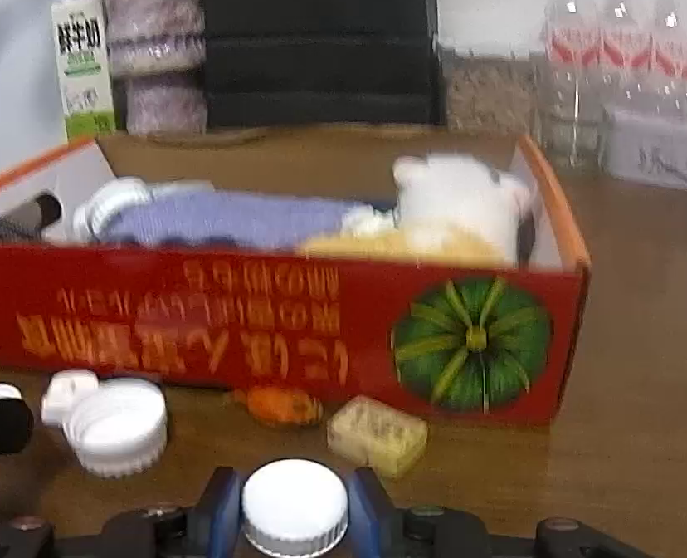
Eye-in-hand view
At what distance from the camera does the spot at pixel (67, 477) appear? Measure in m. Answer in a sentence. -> The range from the camera to the spot at pixel (67, 477) is 0.209 m.
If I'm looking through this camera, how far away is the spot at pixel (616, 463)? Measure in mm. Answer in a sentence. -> The spot at pixel (616, 463) lies at roughly 215 mm from the camera.
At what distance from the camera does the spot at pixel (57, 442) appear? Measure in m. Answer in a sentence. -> The depth of the spot at pixel (57, 442) is 0.227 m.
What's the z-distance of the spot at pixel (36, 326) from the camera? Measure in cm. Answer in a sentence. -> The spot at pixel (36, 326) sits 25.3 cm from the camera.
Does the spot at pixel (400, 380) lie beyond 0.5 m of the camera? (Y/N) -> N
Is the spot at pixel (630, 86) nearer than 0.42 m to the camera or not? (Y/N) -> N
